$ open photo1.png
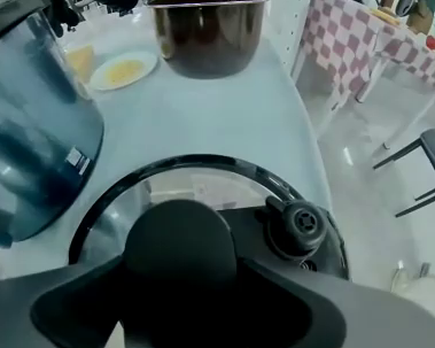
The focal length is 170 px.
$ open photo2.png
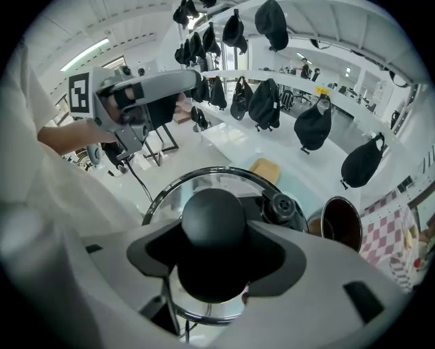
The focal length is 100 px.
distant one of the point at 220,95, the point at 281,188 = the point at 220,95
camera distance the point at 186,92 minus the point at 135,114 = 883 millimetres
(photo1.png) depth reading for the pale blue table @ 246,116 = 247 millimetres
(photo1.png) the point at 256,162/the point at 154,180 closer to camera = the point at 154,180
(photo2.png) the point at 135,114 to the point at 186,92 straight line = 1228 millimetres
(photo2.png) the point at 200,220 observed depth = 91 millimetres
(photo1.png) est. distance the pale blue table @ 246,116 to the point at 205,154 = 98 millimetres
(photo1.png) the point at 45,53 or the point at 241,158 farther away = the point at 241,158
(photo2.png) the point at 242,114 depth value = 646 millimetres
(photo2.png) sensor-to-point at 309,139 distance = 339 millimetres
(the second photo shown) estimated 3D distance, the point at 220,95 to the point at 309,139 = 687 millimetres
